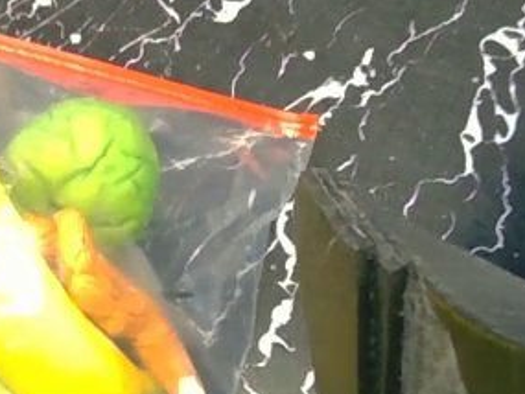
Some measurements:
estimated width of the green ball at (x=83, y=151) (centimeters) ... 6.3
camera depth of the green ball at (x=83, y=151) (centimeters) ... 32.2
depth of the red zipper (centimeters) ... 43.0
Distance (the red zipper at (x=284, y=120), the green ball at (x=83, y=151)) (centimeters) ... 14.5
